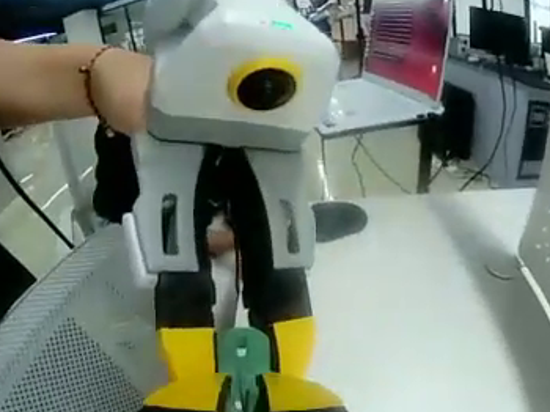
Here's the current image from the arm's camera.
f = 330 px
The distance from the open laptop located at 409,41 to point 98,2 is 6.00 metres.
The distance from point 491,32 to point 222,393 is 2.96 metres.
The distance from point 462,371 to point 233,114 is 0.31 metres.
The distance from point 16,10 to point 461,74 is 5.79 metres.
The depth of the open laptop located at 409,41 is 0.63 metres.
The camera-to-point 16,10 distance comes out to 3.24 metres.
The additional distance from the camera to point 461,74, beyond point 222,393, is 2.16 metres.
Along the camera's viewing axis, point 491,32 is 1.97 metres out.
